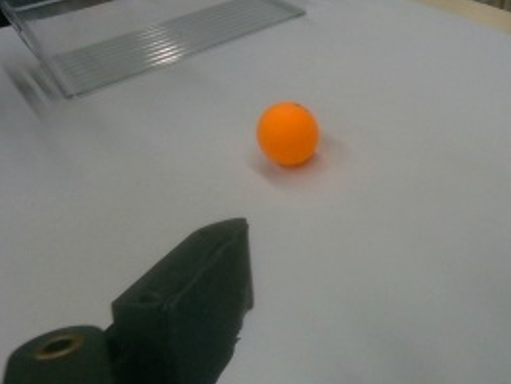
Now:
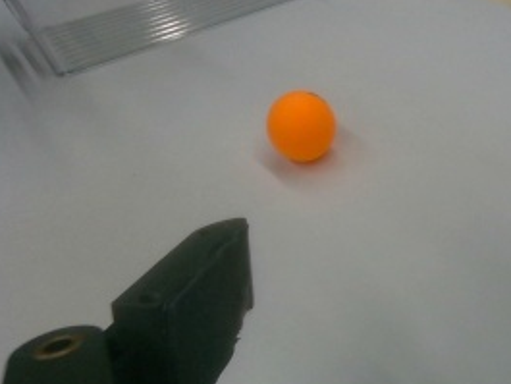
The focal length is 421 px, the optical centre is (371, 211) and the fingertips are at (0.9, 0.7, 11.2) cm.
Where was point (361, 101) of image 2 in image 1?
[344, 111]
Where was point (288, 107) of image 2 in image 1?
[275, 117]
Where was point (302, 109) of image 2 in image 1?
[288, 119]
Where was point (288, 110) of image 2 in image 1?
[275, 120]
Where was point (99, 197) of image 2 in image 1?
[106, 202]
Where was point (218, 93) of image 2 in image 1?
[213, 108]
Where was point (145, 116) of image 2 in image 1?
[147, 131]
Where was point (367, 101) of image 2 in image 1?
[350, 111]
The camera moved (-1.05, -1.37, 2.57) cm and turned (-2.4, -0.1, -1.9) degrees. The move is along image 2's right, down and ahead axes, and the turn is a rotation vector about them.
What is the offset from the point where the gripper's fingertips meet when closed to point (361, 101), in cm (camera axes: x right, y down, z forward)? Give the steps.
Match in image 1: (344, 111)
Lens distortion: small
Without the rotation = (344, 111) rotated by (2.4, 0.1, 1.9) degrees = (348, 91)
Parallax in x = 348 - 361 = -13 px
Pixels from centre = 348 - 371 = -23 px
Depth = (focal length × move right - pixels from centre × move ahead) / parallax = (421 × (-1.05) - (-23) × 2.57) / (-13) = (-442.05 - (-59.11)) / (-13) = -382.94 / (-13) = 29.5 cm
Right of the camera = (x - centre x) × depth / focal length = (361 - 371) × 29.5 / 421 = -0.7 cm
Down from the camera = (y - centre y) × depth / focal length = (101 - 211) × 29.5 / 421 = -7.7 cm
From the fingertips = (right, down, depth) - fingertips = (-0.7, -7.7, 29.5) - (0.9, 0.7, 11.2) = (-1.6, -8.4, 18.3) cm
Would closing now pinch that exact spot? no
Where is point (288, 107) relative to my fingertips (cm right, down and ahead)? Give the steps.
Match in image 1: (275, 117)
Lens distortion: small, but there's too little parallax to triangulate reliably
Depth ≈ 23.2 cm
Right of the camera = (x - centre x) × depth / focal length = (288 - 371) × 23.2 / 421 = -4.6 cm
Down from the camera = (y - centre y) × depth / focal length = (107 - 211) × 23.2 / 421 = -5.7 cm
From the fingertips = (right, down, depth) - fingertips = (-4.6, -5.7, 23.2) - (0.9, 0.7, 11.2) = (-5.5, -6.4, 12.0) cm
Would closing now pinch that exact spot? no
